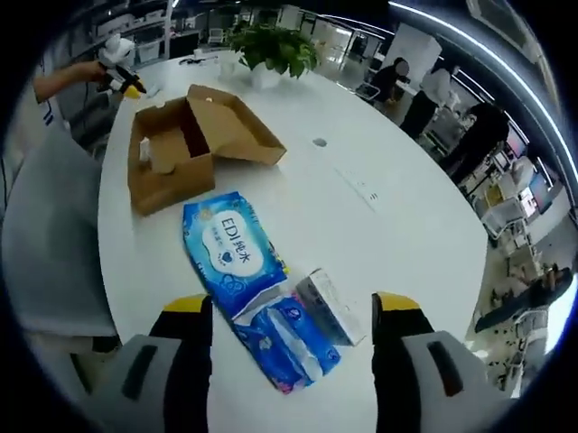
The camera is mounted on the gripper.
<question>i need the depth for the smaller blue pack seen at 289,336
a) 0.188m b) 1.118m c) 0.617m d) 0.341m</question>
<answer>a) 0.188m</answer>
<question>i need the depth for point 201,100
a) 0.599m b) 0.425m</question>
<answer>b) 0.425m</answer>
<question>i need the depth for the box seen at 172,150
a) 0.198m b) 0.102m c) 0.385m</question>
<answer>c) 0.385m</answer>
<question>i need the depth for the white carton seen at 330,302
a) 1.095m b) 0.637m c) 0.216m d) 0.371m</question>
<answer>c) 0.216m</answer>
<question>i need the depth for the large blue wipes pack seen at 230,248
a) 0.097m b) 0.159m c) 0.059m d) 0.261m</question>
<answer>d) 0.261m</answer>
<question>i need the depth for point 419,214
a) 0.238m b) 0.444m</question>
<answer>b) 0.444m</answer>
